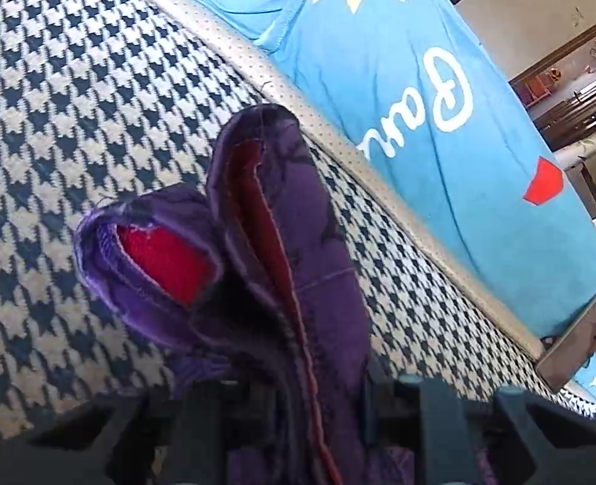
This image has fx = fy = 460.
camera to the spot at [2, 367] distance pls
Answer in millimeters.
about 134mm
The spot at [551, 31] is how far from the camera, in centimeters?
about 314.3cm
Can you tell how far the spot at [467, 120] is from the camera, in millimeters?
about 377mm
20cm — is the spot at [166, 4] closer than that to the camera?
nope
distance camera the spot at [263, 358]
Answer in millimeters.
about 115mm
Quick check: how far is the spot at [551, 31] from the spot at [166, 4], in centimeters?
about 395.5cm
